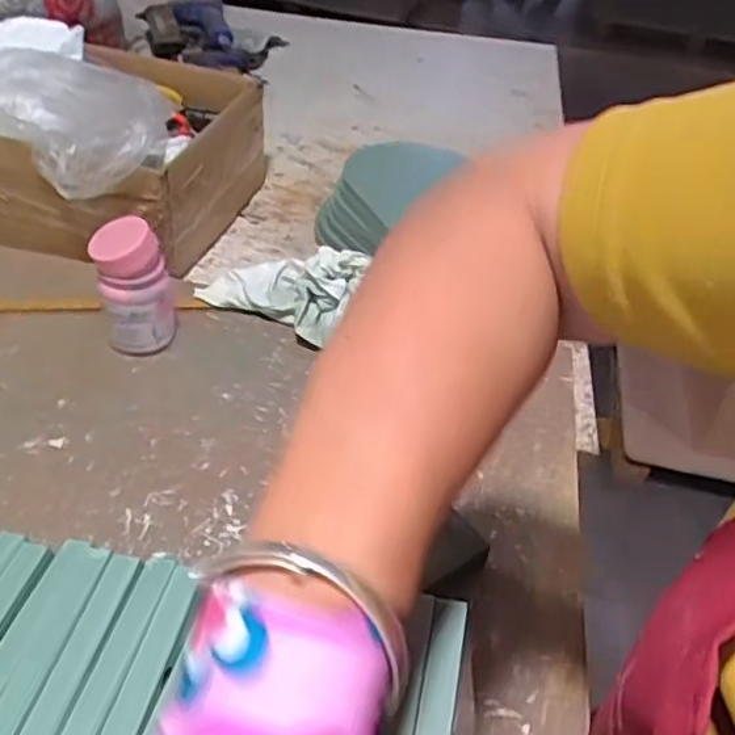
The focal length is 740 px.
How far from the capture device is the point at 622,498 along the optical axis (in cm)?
184.7

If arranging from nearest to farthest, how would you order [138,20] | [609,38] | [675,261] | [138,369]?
[675,261]
[138,369]
[138,20]
[609,38]

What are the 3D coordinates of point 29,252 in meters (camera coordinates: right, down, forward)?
(-0.334, -0.114, 0.727)

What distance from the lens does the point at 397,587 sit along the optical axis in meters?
0.20

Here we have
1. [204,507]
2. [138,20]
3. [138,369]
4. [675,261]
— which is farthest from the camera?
[138,20]

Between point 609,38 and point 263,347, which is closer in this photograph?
point 263,347

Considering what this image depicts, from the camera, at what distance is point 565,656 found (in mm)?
454

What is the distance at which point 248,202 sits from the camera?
35.24 inches

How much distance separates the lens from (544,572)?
0.50 meters

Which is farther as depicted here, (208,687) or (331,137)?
(331,137)

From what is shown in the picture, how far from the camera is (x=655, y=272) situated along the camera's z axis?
0.23m

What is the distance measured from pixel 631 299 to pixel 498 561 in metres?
0.31

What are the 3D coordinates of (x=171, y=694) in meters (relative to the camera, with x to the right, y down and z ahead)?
(-0.050, 0.083, 0.186)

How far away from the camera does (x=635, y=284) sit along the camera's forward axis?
23.0 centimetres

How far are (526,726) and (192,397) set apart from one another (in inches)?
13.67

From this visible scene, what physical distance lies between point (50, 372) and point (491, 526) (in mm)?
374

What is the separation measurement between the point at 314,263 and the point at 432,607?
0.43m

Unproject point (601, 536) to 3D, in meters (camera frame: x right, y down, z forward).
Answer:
(0.591, 0.425, 1.854)

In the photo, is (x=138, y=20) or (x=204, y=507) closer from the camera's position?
(x=204, y=507)

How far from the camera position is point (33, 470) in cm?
53.2

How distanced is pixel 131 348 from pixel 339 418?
443mm

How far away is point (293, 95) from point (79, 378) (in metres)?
0.69

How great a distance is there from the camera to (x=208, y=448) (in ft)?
1.84
